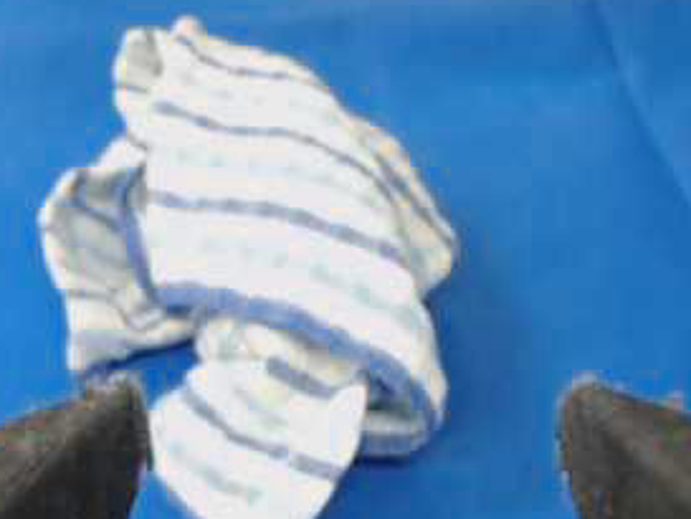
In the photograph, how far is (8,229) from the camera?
1.770 ft

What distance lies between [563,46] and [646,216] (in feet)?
0.368

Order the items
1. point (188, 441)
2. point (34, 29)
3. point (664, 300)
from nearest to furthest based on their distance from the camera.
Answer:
point (188, 441) → point (664, 300) → point (34, 29)

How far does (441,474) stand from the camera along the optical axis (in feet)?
1.467

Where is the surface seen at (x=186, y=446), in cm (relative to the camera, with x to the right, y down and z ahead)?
(-4.2, 4.9, 43.0)

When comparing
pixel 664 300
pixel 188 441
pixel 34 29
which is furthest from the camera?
pixel 34 29

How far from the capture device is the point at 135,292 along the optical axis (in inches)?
19.37

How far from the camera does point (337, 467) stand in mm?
418

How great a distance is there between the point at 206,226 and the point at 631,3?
0.884ft

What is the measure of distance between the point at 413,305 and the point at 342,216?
0.033 m

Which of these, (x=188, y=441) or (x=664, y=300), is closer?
(x=188, y=441)

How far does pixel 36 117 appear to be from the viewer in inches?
23.37

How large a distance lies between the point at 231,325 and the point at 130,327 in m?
0.052

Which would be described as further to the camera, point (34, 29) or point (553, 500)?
point (34, 29)

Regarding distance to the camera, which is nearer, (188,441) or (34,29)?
(188,441)

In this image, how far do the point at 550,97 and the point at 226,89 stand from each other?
0.154 metres

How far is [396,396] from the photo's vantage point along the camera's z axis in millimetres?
432

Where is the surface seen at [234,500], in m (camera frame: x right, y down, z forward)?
(-0.029, 0.062, 0.423)

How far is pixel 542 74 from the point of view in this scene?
2.026 ft

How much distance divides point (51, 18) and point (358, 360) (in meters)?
0.285

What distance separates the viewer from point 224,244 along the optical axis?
44.9cm

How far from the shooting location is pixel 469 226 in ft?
1.774

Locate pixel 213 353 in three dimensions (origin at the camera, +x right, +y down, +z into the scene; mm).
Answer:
(-36, 26, 452)
